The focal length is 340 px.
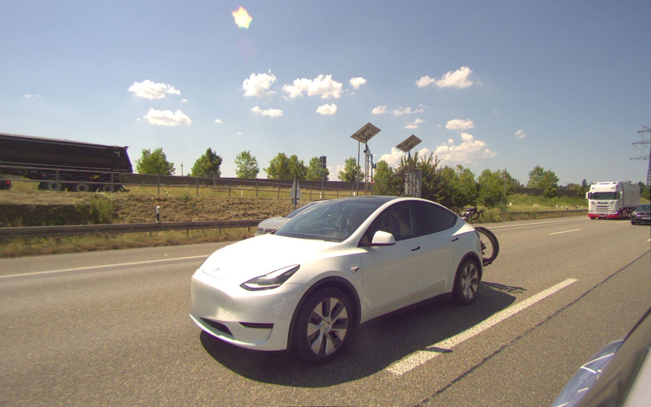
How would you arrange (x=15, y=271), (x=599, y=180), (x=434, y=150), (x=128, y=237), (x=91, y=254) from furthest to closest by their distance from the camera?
(x=599, y=180) → (x=434, y=150) → (x=128, y=237) → (x=91, y=254) → (x=15, y=271)

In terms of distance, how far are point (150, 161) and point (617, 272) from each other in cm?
5015

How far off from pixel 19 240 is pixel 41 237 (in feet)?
1.74

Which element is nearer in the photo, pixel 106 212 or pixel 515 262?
pixel 515 262

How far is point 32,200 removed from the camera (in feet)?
40.2

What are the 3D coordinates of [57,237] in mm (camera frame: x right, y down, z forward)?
(-9673, 1353, 12363)

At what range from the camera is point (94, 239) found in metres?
10.8

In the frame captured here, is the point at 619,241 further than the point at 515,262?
Yes

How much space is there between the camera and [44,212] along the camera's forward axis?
1223 cm

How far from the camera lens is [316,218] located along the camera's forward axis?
5.15 metres

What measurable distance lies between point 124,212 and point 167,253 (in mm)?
5975

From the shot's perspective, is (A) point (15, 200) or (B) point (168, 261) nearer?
(B) point (168, 261)

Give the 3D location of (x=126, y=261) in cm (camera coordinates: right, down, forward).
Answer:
(-492, 150, 852)

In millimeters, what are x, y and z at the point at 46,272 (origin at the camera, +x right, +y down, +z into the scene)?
(-5755, 1479, 7065)

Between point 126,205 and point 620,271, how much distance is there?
55.4 ft

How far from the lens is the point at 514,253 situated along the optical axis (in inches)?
391

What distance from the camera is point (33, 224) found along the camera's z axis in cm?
1198

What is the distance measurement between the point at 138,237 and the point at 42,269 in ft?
13.8

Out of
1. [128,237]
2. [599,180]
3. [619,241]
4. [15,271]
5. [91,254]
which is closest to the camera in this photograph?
[15,271]

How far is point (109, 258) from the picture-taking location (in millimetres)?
8922

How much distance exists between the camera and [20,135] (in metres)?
18.3

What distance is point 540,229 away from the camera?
19.3 metres

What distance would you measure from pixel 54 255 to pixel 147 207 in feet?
19.0
